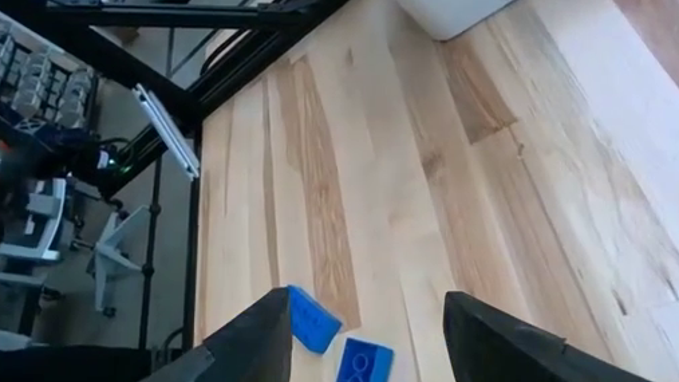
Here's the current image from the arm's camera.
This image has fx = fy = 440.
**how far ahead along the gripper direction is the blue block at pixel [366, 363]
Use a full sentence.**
The approach depth from the fingertips to the blue block at pixel [366, 363] is about 17.4 cm.

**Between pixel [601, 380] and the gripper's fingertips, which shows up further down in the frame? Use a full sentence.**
Pixel [601, 380] is further down in the frame.

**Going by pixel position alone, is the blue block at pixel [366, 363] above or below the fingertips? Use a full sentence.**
In the photo, the blue block at pixel [366, 363] is below the fingertips.

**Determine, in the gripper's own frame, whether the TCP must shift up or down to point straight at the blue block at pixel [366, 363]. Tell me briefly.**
It's down in the gripper's frame.

